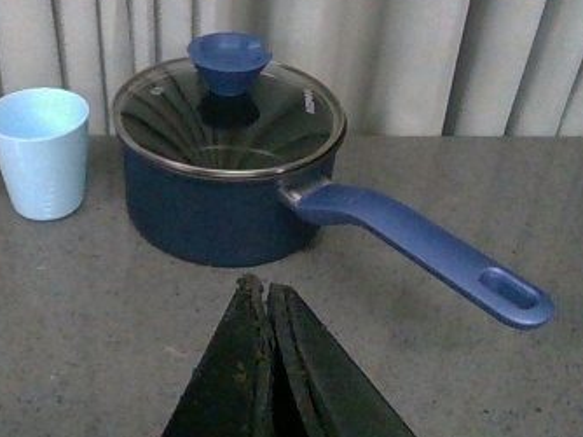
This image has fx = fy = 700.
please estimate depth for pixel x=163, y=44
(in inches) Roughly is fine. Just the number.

23

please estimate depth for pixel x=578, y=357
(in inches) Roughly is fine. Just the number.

19

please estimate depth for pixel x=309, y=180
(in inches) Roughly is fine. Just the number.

19

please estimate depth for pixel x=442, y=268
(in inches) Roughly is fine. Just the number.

15

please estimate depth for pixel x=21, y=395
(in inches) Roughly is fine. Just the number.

16

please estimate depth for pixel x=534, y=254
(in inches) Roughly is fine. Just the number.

22

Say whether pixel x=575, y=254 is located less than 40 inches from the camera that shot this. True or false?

True

